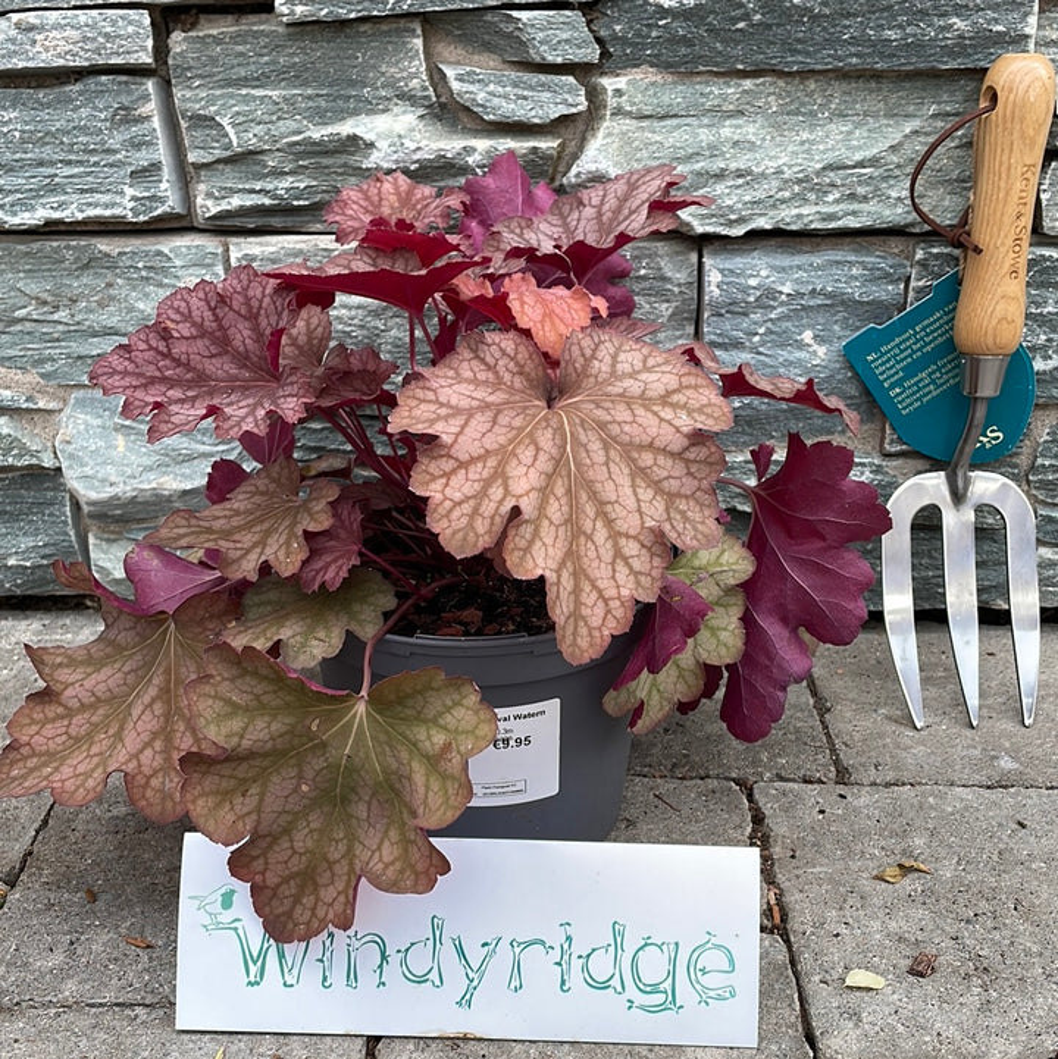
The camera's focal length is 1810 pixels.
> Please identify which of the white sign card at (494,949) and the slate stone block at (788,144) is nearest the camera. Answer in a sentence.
Of the slate stone block at (788,144) and the white sign card at (494,949), the one nearer the lens is the white sign card.
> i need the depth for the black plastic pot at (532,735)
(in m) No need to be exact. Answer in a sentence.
The black plastic pot at (532,735) appears at a camera distance of 0.72 meters.
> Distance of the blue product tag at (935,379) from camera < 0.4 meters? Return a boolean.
False
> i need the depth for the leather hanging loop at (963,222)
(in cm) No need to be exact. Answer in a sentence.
Seen from the camera, the leather hanging loop at (963,222) lies at a depth of 84 centimeters.
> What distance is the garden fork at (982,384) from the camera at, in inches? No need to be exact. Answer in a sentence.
In this image, the depth of the garden fork at (982,384) is roughly 33 inches.
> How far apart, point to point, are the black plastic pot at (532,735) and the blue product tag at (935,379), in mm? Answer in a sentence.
The straight-line distance between the black plastic pot at (532,735) and the blue product tag at (935,379) is 294 millimeters.
